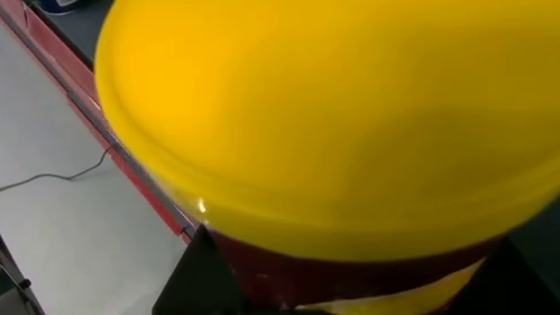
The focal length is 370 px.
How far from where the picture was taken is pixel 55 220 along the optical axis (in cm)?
135.1

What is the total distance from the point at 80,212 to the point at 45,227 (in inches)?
4.82

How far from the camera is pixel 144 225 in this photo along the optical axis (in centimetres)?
128.2

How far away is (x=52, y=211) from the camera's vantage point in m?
1.371

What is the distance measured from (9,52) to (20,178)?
0.703m

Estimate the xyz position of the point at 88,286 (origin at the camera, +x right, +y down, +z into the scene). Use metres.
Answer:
(-0.604, 0.408, 1.216)

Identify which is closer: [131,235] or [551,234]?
[551,234]

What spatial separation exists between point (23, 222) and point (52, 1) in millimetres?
1134

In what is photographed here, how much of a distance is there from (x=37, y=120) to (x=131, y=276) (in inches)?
32.07

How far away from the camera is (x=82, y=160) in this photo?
144.2 cm

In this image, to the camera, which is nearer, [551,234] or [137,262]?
[551,234]

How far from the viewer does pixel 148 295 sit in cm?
117.6

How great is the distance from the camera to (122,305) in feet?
3.847

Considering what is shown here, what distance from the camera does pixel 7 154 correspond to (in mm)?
1504

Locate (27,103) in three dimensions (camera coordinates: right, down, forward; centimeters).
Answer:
(-105.0, -22.6, 160.7)

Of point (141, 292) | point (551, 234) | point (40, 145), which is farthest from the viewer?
point (40, 145)

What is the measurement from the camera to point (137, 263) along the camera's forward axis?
4.023ft
